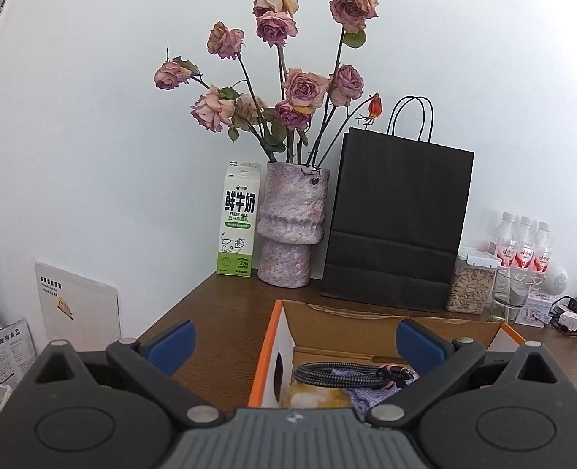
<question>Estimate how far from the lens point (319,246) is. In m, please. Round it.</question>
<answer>The camera is 0.68 m from point (319,246).</answer>
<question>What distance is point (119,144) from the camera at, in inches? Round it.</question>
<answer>I'd say 29 in.</answer>
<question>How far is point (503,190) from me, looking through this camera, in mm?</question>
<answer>The depth is 621 mm.</answer>
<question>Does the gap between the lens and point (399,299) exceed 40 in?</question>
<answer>No</answer>
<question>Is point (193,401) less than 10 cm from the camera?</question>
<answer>Yes</answer>
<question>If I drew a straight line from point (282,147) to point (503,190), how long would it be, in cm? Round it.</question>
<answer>I'd say 53 cm.</answer>
